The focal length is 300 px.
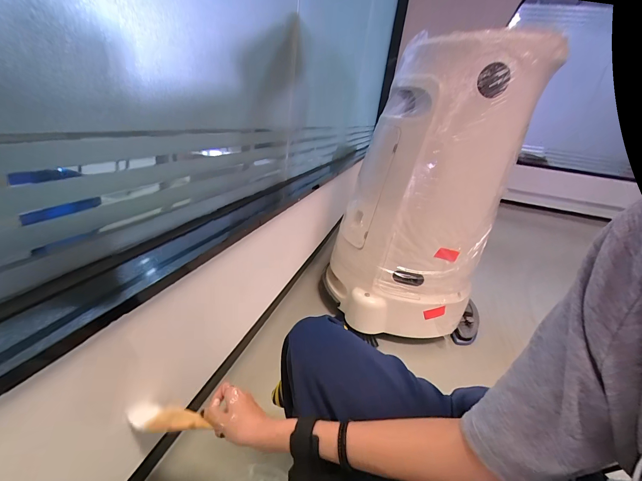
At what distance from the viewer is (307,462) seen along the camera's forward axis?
1.133 feet

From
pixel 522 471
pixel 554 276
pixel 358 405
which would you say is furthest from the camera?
pixel 554 276

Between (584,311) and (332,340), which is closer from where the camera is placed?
(584,311)

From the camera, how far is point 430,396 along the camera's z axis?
1.246 feet

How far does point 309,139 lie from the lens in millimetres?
1219

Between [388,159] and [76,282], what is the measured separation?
89.5 centimetres

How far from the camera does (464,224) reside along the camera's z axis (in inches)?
39.86

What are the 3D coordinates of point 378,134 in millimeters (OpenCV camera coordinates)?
(213, -394, 1108)

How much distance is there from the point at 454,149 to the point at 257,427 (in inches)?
35.20

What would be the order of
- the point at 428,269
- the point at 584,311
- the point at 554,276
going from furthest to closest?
1. the point at 554,276
2. the point at 428,269
3. the point at 584,311

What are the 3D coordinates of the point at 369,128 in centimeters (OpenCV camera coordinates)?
(40.9, -93.5, 248.3)

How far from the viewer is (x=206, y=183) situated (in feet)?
2.063

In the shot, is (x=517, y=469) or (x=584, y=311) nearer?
(x=584, y=311)

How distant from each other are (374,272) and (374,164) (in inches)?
15.37

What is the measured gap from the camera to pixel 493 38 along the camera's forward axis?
0.797 metres

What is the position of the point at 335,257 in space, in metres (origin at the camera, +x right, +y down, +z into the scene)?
(0.060, 0.073, 1.262)

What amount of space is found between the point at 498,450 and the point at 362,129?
226.7 cm

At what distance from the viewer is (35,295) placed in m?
0.371

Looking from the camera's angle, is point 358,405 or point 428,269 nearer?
point 358,405

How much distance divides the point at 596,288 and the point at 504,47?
87.3cm

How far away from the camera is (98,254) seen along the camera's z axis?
43.6 centimetres

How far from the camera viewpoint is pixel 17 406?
29.9cm

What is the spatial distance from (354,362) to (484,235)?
0.846 meters
